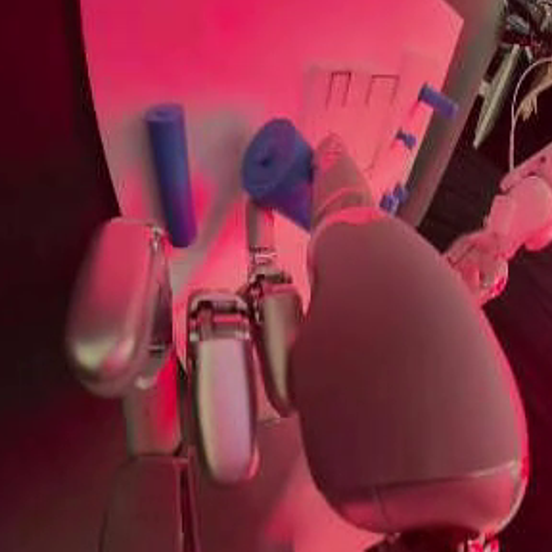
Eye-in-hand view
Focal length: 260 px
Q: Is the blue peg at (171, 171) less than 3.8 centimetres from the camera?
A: No.
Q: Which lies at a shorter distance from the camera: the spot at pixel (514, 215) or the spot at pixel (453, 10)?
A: The spot at pixel (453, 10).
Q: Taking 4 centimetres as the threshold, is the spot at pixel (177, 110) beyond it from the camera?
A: Yes.
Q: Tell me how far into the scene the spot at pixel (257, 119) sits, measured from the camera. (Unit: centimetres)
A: About 12.5 centimetres.
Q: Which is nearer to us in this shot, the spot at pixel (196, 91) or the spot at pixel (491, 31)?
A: The spot at pixel (196, 91).
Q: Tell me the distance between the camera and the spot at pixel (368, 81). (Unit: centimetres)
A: About 13.9 centimetres.
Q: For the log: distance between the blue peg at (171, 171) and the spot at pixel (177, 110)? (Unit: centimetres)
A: About 1.8 centimetres.
